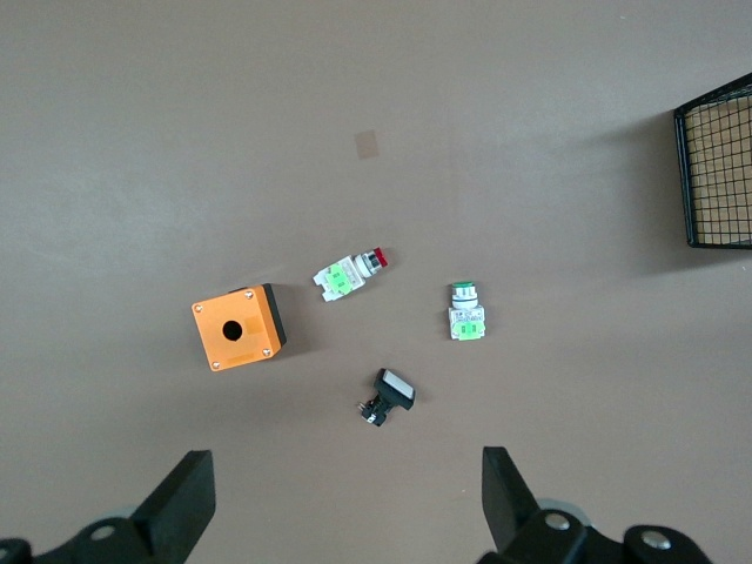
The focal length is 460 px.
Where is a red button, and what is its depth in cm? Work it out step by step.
Pixel: (350, 274)
Edges: (322, 288), (383, 255)
Size in pixels = sqrt((383 - 322)^2 + (288 - 255)^2) = 69 px
Physical size: about 7.9 cm
Depth = focal length * physical size / size in pixels = 460 * 7.9 / 69 = 52.7 cm
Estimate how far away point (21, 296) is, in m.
0.56
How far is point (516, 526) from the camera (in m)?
0.11
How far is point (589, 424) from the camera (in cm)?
54.8
